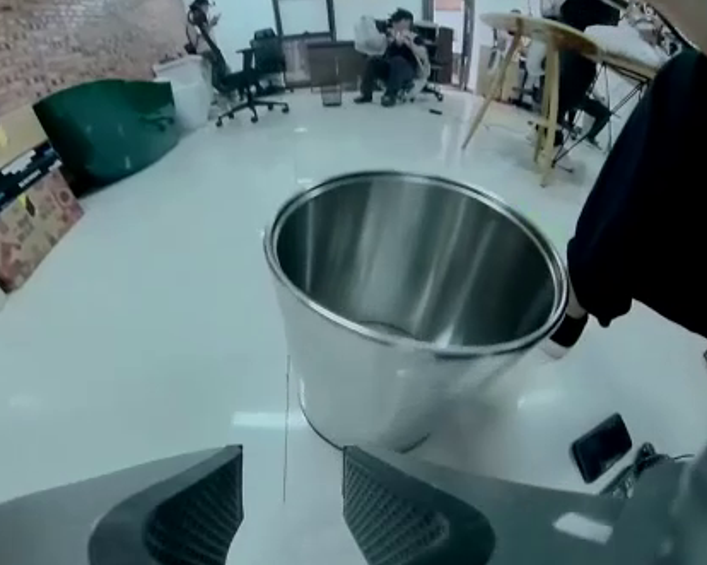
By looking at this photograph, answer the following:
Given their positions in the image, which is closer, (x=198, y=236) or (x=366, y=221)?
(x=366, y=221)

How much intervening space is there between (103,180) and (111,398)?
1.720 metres

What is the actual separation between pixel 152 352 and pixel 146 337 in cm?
5.4

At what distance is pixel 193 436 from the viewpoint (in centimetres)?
30.9

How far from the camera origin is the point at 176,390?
361 mm

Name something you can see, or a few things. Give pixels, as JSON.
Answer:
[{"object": "wastebasket", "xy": [388, 383]}]

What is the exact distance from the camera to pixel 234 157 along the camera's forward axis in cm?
126.6

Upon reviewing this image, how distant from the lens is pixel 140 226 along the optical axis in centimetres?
77.9

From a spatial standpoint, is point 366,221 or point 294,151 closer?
point 366,221

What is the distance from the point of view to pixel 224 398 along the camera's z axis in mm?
365

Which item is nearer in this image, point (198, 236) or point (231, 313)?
point (231, 313)

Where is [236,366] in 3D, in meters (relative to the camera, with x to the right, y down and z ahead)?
(-0.208, 0.149, 0.413)

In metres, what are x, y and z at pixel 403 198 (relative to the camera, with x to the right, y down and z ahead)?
(0.062, -0.101, 0.318)

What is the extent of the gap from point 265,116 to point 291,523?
274.4 cm

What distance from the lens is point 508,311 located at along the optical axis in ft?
0.903

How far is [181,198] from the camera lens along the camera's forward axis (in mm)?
924

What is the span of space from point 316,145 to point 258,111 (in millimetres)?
1690

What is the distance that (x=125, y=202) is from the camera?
960 mm
